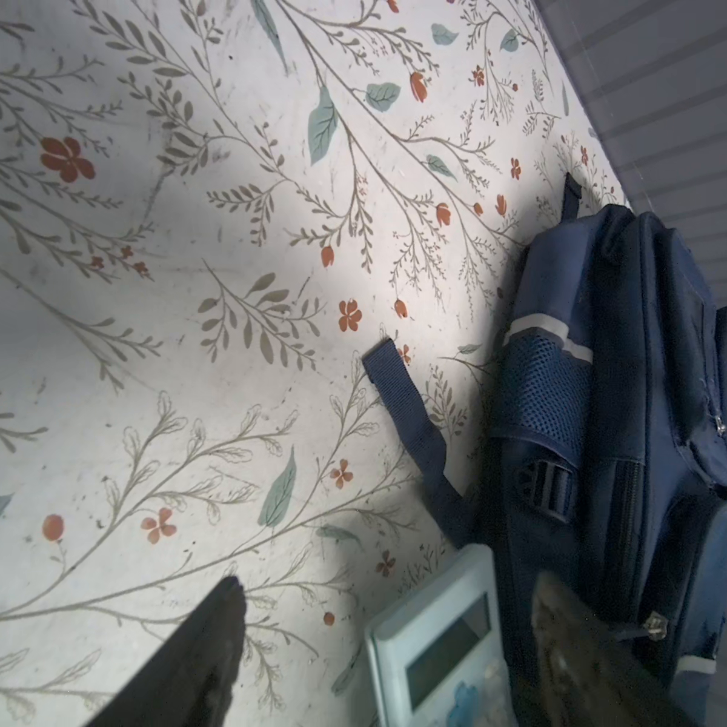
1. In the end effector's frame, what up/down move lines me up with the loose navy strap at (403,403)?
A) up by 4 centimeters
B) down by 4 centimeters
B
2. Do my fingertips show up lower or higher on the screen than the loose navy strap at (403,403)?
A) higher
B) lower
B
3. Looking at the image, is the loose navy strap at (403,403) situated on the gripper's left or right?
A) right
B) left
A
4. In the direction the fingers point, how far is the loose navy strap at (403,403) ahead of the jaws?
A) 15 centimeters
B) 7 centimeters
A
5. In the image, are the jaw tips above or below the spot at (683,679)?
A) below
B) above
B
